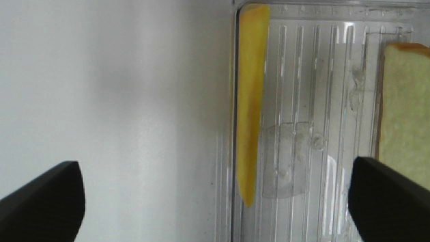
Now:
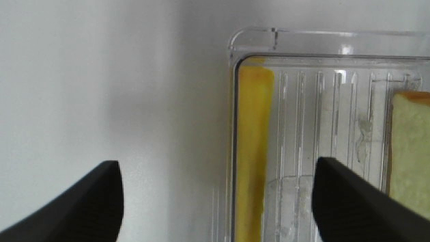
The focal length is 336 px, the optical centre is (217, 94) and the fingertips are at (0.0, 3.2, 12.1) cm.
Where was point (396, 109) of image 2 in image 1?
[387, 59]
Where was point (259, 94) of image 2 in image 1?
[256, 31]
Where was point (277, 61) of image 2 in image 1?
[277, 12]
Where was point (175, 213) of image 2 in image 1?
[182, 155]
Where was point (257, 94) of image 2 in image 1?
[255, 31]
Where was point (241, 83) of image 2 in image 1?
[241, 23]
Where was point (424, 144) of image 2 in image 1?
[412, 89]
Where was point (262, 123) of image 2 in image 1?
[259, 58]
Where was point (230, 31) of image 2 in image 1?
out of view
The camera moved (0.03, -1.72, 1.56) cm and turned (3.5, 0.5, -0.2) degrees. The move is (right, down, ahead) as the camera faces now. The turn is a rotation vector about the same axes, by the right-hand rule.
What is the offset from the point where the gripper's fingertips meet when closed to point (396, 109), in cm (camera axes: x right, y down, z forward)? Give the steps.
Match in image 1: (387, 59)
Lens distortion: small
Corrected for the turn = (387, 59) rotated by (-3.5, -0.5, 0.2) degrees = (383, 80)
Parallax in y = 80 - 109 = -29 px
Pixels from centre = 80 - 94 = -14 px
Depth = (focal length * move down - pixels from centre * move ahead) / parallax = (336 * (-1.72) - (-14) * 1.56) / (-29) = (-577.92 - (-21.84)) / (-29) = -556.08 / (-29) = 19.2 cm
Right of the camera = (x - centre x) * depth / focal length = (396 - 217) * 19.2 / 336 = 10.2 cm
Down from the camera = (y - centre y) * depth / focal length = (109 - 94) * 19.2 / 336 = 0.9 cm
Offset = (right, down, depth) - fingertips = (10.2, 0.9, 19.2) - (0.0, 3.2, 12.1) = (10.2, -2.3, 7.1) cm
Is that point where the fingertips would close? no
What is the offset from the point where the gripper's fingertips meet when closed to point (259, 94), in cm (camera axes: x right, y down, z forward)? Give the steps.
Match in image 1: (256, 31)
Lens distortion: small
Corrected for the turn = (256, 31) rotated by (-3.5, -0.5, 0.2) degrees = (253, 52)
Parallax in y = 52 - 94 = -42 px
Pixels from centre = 52 - 94 = -42 px
Depth = (focal length * move down - pixels from centre * move ahead) / parallax = (336 * (-1.72) - (-42) * 1.56) / (-42) = (-577.92 - (-65.52)) / (-42) = -512.4 / (-42) = 12.2 cm
Right of the camera = (x - centre x) * depth / focal length = (259 - 217) * 12.2 / 336 = 1.5 cm
Down from the camera = (y - centre y) * depth / focal length = (94 - 94) * 12.2 / 336 = 0.0 cm
Offset = (right, down, depth) - fingertips = (1.5, 0.0, 12.2) - (0.0, 3.2, 12.1) = (1.5, -3.2, 0.1) cm
Is that point where the fingertips would close? no
